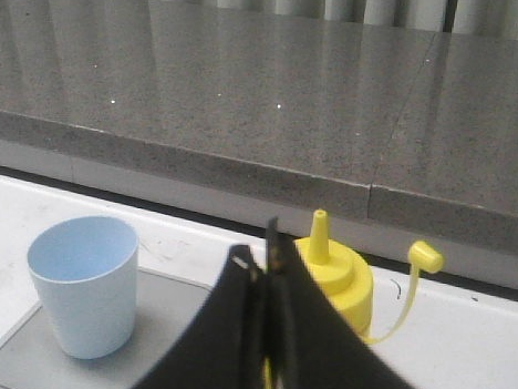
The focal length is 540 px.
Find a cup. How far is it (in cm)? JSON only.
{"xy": [85, 284], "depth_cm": 35.5}
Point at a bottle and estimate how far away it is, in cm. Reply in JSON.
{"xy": [337, 284], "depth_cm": 28.2}
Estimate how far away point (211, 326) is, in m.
0.081
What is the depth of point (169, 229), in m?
0.610
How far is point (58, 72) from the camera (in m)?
0.789
